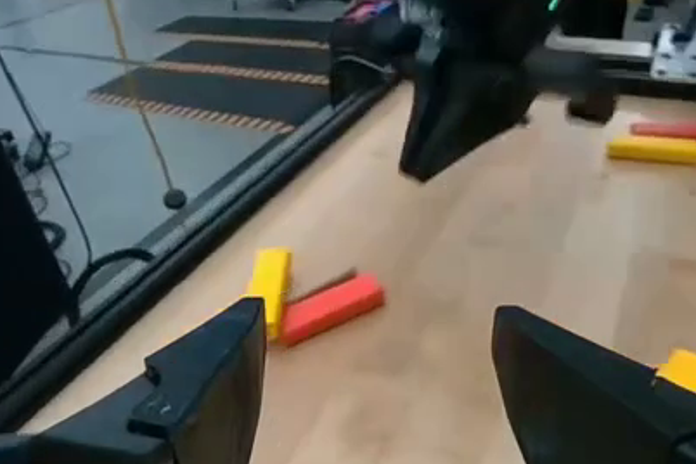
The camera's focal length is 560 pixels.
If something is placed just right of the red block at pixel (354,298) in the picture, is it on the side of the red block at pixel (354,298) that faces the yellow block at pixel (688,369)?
Yes.
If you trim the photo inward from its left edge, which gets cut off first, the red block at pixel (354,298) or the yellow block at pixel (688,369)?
The red block.
